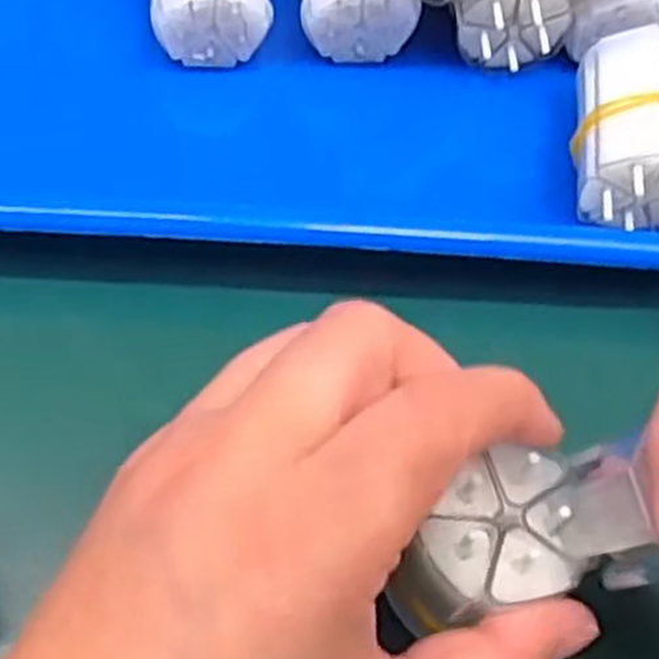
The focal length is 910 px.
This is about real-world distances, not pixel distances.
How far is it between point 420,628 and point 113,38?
25.2cm

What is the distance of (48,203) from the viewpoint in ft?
1.038

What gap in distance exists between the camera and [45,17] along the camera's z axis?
13.30 inches

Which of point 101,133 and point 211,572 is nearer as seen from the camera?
point 211,572

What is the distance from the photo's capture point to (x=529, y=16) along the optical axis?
30.9cm

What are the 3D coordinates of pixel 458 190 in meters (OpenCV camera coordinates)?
(0.044, -0.048, 0.319)

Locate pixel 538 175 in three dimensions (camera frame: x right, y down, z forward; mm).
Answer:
(69, -51, 310)

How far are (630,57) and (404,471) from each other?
0.192m

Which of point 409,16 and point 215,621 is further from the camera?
point 409,16

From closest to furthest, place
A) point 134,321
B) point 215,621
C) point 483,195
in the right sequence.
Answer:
1. point 215,621
2. point 134,321
3. point 483,195

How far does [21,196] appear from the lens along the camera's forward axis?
1.028 feet

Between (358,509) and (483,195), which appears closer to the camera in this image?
(358,509)

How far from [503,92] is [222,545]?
8.81 inches

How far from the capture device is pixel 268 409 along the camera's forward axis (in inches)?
7.00

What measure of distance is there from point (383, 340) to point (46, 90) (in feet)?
0.664

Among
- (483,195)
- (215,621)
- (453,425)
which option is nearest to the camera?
(215,621)

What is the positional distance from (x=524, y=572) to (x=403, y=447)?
0.052 meters

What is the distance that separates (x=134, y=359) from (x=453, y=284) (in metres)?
0.107

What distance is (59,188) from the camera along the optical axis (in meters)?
0.321

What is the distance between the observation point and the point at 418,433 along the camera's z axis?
6.72 inches

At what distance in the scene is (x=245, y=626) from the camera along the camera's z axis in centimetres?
15.4

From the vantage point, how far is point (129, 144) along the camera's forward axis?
33.6 cm

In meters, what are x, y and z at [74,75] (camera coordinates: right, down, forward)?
(-0.095, -0.095, 0.338)
